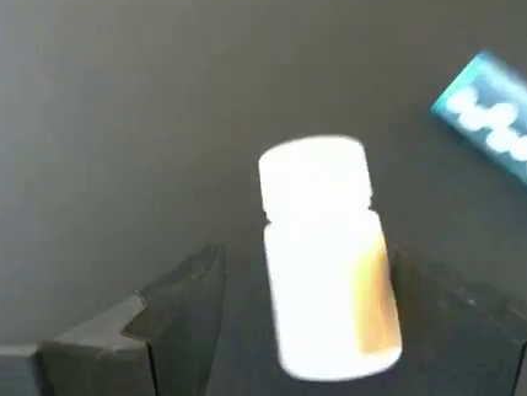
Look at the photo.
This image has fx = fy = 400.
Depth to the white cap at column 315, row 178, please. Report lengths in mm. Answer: 109 mm.
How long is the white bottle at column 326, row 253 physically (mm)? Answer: 64 mm.
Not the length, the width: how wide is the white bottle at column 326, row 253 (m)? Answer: 0.032 m.
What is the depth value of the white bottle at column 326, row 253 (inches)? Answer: 4.0 in.
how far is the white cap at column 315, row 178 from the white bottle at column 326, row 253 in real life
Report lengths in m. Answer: 0.021 m.
